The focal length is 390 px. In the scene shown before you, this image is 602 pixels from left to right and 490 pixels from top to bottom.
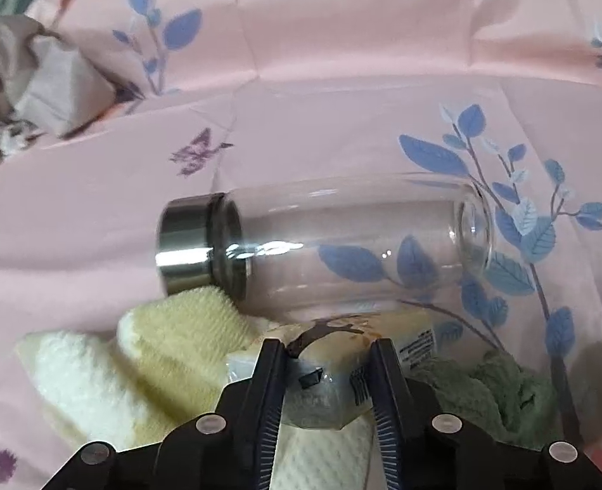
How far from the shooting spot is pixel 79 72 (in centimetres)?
35.2

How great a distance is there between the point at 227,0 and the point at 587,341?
443 millimetres

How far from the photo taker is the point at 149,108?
38.7 centimetres

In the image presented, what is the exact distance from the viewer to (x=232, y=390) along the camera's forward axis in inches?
3.77

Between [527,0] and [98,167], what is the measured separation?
1.571 feet

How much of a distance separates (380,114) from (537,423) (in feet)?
0.884

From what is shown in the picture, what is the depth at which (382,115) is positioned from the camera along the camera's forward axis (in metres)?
0.320

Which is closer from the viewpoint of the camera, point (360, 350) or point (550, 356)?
point (360, 350)

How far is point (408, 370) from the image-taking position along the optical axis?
130mm

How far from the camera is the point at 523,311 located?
19.5 cm

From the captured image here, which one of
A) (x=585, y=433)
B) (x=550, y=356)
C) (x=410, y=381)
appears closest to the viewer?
(x=410, y=381)

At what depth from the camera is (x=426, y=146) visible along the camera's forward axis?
0.286 metres

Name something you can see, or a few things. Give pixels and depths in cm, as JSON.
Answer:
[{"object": "green cloth", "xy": [495, 387], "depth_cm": 13.7}, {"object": "soft tissue pack", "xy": [331, 374], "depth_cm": 11.0}, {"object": "steel cap", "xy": [187, 245], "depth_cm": 18.5}]

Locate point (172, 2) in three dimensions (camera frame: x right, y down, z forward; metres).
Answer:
(-0.150, -0.273, 0.366)

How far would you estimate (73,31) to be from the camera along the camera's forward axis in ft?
1.245

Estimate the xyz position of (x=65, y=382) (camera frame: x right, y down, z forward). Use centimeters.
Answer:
(-11.3, 6.4, 15.4)

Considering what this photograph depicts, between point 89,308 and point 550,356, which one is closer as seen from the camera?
point 550,356

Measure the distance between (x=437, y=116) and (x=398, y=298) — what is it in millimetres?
178
